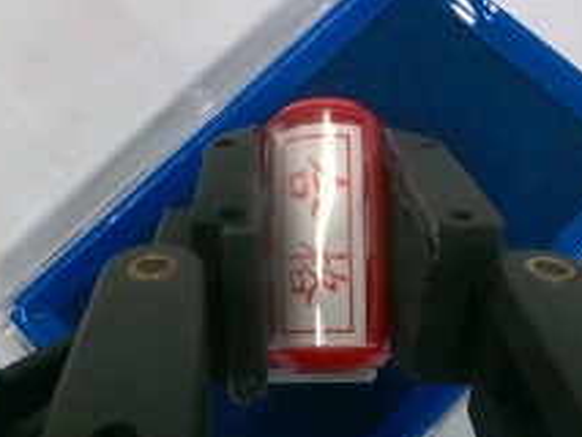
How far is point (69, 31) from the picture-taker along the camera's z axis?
165 millimetres

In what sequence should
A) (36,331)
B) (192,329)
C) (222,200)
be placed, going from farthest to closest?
(36,331) > (222,200) > (192,329)

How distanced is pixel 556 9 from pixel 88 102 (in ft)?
0.418

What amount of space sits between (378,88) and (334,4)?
23 millimetres

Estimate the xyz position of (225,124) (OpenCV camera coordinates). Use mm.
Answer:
(-15, -22, 138)

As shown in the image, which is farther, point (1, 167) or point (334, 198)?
point (1, 167)

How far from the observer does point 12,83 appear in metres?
0.161

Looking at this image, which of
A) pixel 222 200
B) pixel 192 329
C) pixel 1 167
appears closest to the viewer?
pixel 192 329

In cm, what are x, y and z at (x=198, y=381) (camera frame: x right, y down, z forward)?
(-1.0, 1.7, 6.1)

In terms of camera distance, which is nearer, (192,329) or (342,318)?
(192,329)

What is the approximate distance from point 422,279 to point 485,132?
6.3cm

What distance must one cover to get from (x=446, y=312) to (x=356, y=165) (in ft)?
0.106

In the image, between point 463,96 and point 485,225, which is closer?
point 485,225

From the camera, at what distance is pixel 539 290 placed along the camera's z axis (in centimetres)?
7.5

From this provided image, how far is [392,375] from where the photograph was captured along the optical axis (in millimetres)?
124

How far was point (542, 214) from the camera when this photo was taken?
13.2 cm

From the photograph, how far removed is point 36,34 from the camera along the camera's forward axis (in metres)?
0.165

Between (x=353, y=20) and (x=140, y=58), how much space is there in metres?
0.059

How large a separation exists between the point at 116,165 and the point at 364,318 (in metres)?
0.084

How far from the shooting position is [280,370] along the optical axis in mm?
103

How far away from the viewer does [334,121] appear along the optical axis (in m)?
0.107

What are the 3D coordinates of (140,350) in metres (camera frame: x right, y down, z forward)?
(-0.016, 0.014, 0.064)

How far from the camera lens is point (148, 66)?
0.161m
